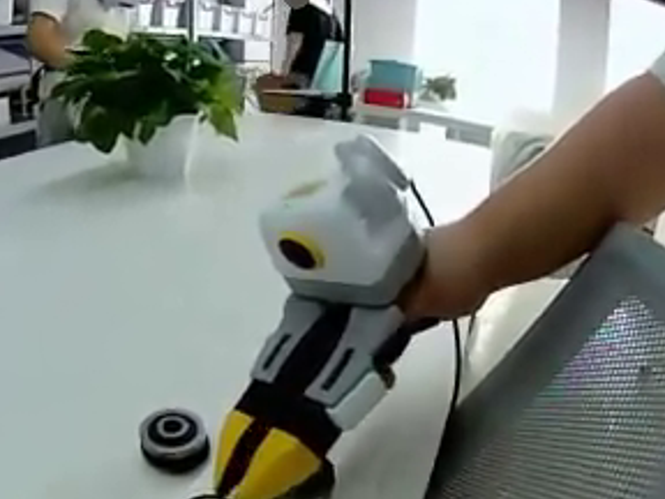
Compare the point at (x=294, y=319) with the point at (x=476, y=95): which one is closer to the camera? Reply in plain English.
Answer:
Of the point at (x=476, y=95) and the point at (x=294, y=319), the one nearer the lens is the point at (x=294, y=319).
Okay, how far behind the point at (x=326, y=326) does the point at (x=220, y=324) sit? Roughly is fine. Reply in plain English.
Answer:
The depth of the point at (x=220, y=324) exceeds that of the point at (x=326, y=326) by 146 millimeters.
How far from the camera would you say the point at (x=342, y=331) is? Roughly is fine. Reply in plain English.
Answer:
The point at (x=342, y=331) lies at roughly 281 millimeters from the camera.
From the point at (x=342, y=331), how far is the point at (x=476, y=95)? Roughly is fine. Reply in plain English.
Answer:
The distance from the point at (x=342, y=331) to the point at (x=476, y=95) is 5474 millimeters.
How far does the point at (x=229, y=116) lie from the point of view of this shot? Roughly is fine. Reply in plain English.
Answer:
Seen from the camera, the point at (x=229, y=116) lies at a depth of 832 millimeters.
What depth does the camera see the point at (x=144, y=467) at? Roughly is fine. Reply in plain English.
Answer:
From the lens, the point at (x=144, y=467) is about 260 millimeters away.
